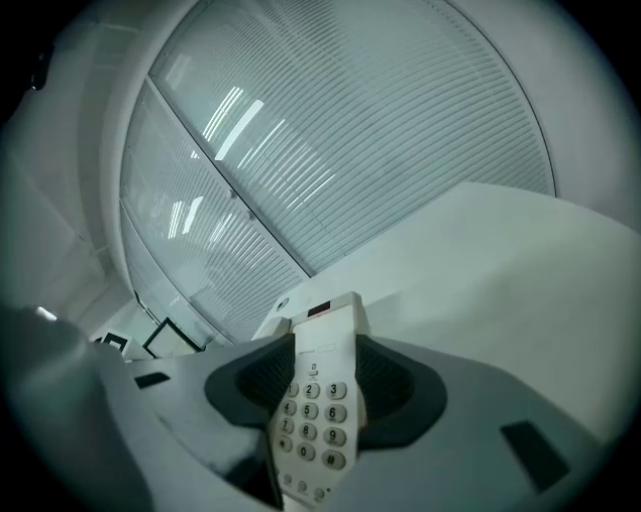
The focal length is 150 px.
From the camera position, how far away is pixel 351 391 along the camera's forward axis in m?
0.094

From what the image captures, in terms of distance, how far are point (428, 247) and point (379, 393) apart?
26.4 centimetres

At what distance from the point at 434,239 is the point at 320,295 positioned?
0.296m

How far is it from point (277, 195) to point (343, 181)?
0.227 meters

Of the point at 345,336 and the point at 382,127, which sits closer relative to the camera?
the point at 345,336

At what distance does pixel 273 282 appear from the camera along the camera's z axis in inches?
25.97

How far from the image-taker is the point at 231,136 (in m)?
0.418

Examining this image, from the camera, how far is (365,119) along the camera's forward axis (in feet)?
1.080

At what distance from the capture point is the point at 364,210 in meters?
0.447

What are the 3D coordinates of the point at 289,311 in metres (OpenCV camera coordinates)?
(-0.096, 0.172, 0.448)

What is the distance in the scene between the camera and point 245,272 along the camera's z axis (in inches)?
26.59

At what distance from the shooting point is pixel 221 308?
0.899 m

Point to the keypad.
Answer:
(313,422)

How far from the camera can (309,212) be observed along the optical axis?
1.615 ft

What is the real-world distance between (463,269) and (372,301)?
14.7cm

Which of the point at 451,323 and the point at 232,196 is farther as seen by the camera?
the point at 232,196

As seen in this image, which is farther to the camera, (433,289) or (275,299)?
(275,299)

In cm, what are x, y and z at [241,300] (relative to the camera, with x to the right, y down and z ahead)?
(-44.4, 25.3, 78.9)
